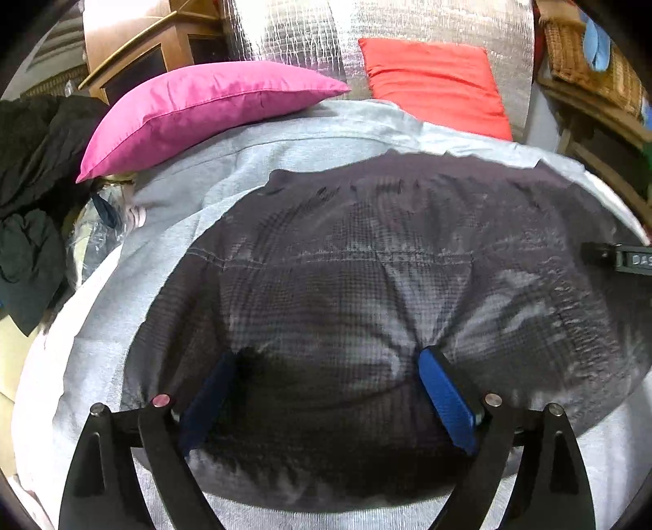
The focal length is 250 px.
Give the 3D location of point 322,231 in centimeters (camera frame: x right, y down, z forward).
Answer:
(-0.1, -3.3, 16.7)

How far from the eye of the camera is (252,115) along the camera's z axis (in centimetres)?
29.5

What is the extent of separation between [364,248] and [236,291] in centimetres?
8.3

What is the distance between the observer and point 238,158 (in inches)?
12.95

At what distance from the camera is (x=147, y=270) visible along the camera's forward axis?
0.829ft

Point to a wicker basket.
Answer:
(566, 51)

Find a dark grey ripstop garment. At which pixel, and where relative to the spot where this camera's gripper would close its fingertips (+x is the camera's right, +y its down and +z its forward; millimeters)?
[387,261], offset (37, -46, 13)

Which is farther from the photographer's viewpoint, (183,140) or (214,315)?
(183,140)

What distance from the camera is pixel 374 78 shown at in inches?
19.63

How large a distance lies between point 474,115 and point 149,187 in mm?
736

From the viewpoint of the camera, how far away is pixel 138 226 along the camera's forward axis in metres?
0.346

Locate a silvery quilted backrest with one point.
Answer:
(294,36)

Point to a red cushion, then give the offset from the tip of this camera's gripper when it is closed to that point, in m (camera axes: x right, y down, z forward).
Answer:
(435, 86), offset (0.289, -0.538, 0.323)

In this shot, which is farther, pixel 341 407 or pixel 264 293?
pixel 264 293

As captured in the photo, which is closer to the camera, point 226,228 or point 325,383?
point 325,383

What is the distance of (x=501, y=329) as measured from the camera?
0.353ft

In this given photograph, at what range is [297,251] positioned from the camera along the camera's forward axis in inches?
6.32

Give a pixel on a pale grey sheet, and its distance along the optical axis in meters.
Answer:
(195,192), 0.335 meters

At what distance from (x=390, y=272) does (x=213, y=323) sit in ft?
0.348

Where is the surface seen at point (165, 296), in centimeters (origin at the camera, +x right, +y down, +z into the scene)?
(-10.2, 1.0, 13.8)

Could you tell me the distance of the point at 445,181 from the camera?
192 mm

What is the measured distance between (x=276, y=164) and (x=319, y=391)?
0.317m

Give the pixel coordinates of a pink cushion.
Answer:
[203, 114]
